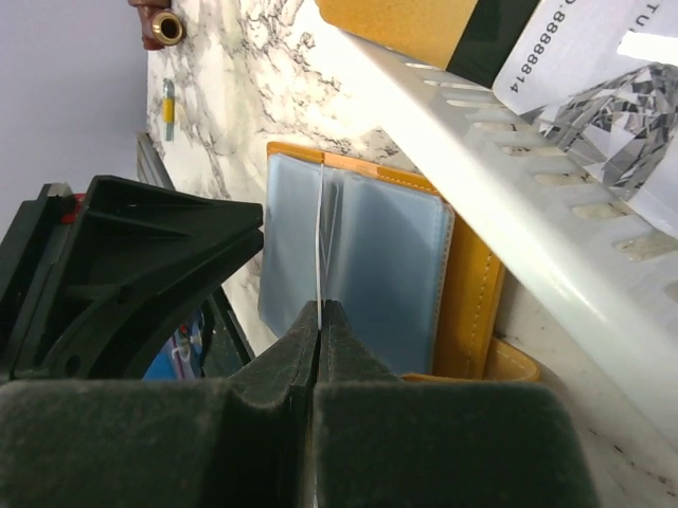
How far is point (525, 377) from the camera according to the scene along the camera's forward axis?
0.110 m

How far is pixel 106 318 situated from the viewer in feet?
0.535

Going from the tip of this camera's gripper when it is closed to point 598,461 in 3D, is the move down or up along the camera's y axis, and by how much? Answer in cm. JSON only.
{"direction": "down", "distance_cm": 3.1}

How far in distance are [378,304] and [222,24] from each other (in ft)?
0.796

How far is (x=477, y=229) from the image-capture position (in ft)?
0.236

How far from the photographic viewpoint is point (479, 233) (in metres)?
0.072

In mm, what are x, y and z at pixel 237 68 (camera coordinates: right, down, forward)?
(-68, -123, 270)

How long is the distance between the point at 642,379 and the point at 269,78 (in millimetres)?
228

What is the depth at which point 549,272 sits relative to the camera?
2.44 inches

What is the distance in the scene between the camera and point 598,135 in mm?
81

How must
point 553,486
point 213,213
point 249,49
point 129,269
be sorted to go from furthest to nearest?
point 249,49 > point 213,213 > point 129,269 > point 553,486

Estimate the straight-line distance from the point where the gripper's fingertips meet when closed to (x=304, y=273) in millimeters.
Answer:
50

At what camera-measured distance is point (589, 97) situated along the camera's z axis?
0.082 m

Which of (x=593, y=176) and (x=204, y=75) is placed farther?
(x=204, y=75)

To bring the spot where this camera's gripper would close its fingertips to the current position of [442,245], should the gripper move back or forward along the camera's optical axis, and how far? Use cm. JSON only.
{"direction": "back", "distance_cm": 2.1}

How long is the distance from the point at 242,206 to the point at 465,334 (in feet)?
0.448

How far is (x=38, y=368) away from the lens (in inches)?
5.49

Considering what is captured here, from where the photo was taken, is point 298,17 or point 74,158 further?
point 74,158

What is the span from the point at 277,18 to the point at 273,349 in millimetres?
191

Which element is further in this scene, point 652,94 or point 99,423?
point 652,94

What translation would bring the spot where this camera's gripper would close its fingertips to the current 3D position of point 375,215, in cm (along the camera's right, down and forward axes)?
(1.8, -3.5, 0.3)

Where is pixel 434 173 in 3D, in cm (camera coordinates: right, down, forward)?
(1.8, -1.6, 7.9)

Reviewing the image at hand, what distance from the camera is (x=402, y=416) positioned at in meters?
0.032

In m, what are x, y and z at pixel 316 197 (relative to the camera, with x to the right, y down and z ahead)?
(-0.011, -0.026, 0.183)

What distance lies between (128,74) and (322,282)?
0.547 meters

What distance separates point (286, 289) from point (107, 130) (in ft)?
1.755

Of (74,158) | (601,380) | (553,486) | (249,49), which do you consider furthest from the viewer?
(74,158)
